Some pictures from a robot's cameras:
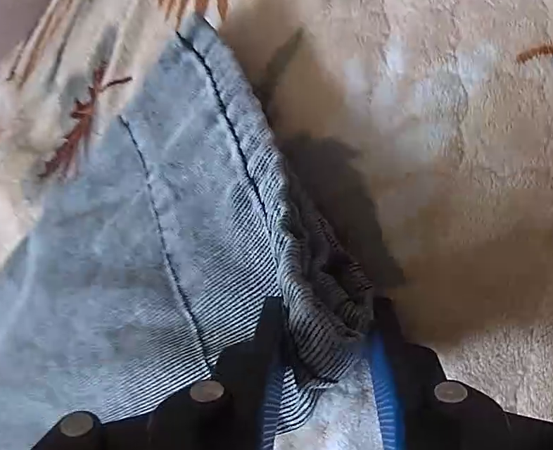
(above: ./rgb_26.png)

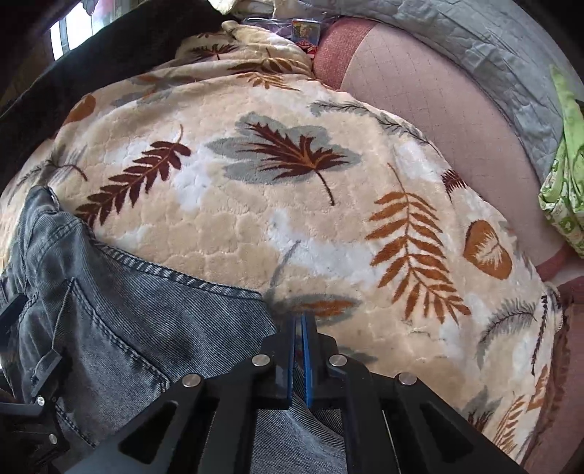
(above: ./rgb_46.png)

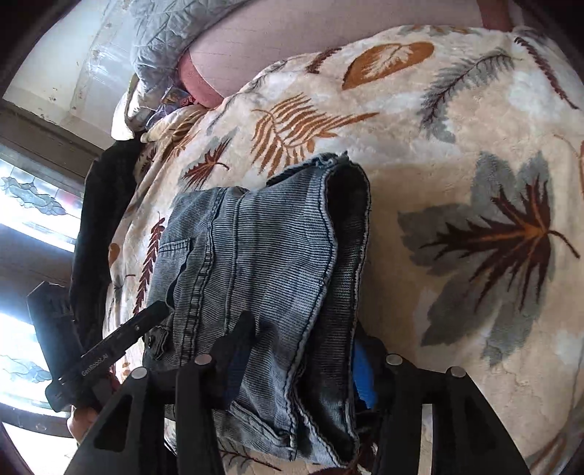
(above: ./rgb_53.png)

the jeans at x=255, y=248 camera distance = 5.2 inches
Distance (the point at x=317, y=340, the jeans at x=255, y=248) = 2.5 inches
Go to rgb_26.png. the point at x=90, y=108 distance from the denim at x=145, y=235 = 6.0 inches
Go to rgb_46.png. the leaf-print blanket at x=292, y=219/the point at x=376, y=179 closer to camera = the leaf-print blanket at x=292, y=219
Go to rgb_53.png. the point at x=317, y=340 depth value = 4.0 inches
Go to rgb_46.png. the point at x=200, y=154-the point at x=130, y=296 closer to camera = the point at x=130, y=296
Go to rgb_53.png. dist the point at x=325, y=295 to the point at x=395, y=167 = 4.4 inches
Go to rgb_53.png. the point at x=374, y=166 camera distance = 6.1 inches
